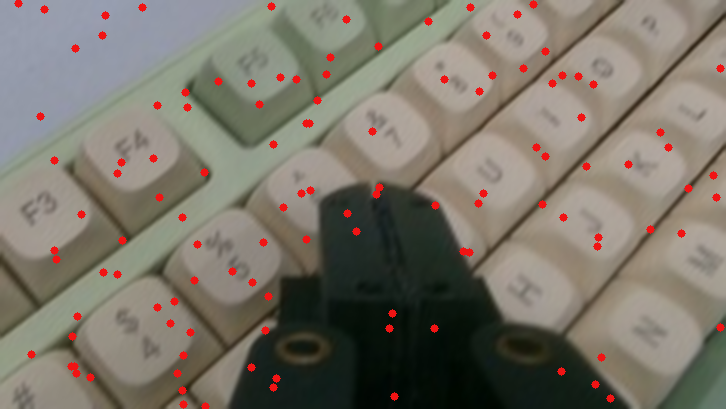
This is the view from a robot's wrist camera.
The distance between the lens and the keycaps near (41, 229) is 4.3 in.
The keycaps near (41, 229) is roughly 0.6 in across.
